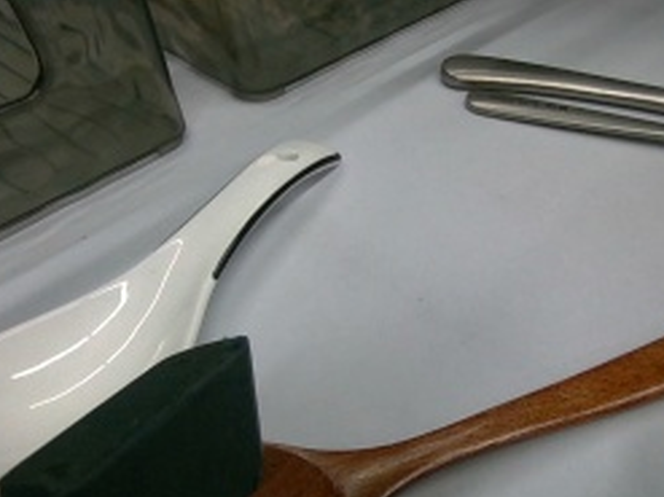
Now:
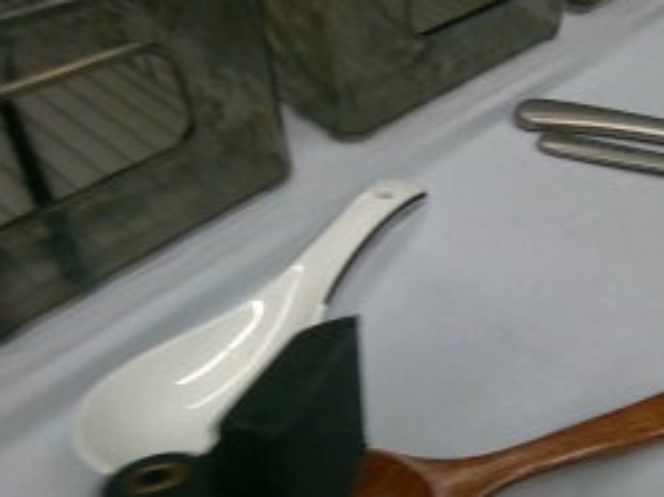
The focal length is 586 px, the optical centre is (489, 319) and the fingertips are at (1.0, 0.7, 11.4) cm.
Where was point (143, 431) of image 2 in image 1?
out of view
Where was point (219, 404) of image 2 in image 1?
[71, 404]
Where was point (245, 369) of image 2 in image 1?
[114, 356]
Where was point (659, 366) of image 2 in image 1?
[596, 337]
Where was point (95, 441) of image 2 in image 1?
out of view
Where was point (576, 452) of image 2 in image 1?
[501, 436]
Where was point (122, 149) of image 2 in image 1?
out of view
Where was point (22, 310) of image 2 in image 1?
out of view
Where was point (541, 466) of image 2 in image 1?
[461, 453]
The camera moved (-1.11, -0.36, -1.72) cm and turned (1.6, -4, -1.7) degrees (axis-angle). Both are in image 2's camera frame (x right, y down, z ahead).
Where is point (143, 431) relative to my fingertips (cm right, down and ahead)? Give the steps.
Same point in image 1: out of view, so can't triangulate
Depth by eye ~ 13.4 cm
Right of the camera = (x - centre x) * depth / focal length = (143 - 489) * 13.4 / 586 = -7.9 cm
Down from the camera = (y - centre y) * depth / focal length = (431 - 319) * 13.4 / 586 = 2.6 cm
Offset = (right, down, depth) - fingertips = (-7.9, 2.6, 13.4) - (1.0, 0.7, 11.4) = (-8.9, 1.9, 2.0) cm
Is that point where the fingertips would close? no
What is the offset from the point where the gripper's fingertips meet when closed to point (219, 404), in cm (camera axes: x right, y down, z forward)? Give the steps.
Same point in image 1: (71, 404)
Lens distortion: small
Corrected for the turn = (71, 404) rotated by (-1.6, 4, 1.7) degrees = (126, 405)
Disparity in x = 126 - 219 = -93 px
Pixels from centre = 126 - 489 = -363 px
Depth = (focal length * move right - pixels from centre * move ahead) / disparity = (586 * (-1.11) - (-363) * (-1.72)) / (-93) = (-650.46 - 624.36) / (-93) = -1274.82 / (-93) = 13.7 cm
Right of the camera = (x - centre x) * depth / focal length = (219 - 489) * 13.7 / 586 = -6.3 cm
Down from the camera = (y - centre y) * depth / focal length = (404 - 319) * 13.7 / 586 = 2.0 cm
Offset = (right, down, depth) - fingertips = (-6.3, 2.0, 13.7) - (1.0, 0.7, 11.4) = (-7.3, 1.3, 2.3) cm
Is that point where the fingertips would close? no
